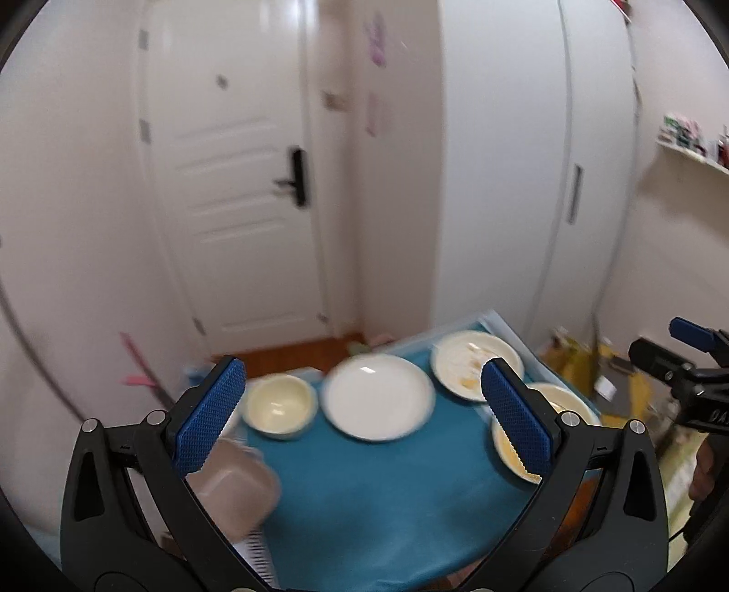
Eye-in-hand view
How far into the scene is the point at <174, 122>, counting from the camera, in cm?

Roughly 79.4 cm from the viewpoint.

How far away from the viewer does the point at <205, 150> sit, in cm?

Depth: 92.0 cm.

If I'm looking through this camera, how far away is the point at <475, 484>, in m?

The depth is 0.342 m.

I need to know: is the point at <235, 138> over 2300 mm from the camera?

nope

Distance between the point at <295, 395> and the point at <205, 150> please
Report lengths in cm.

Close to 103.4 cm.

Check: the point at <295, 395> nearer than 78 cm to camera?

yep

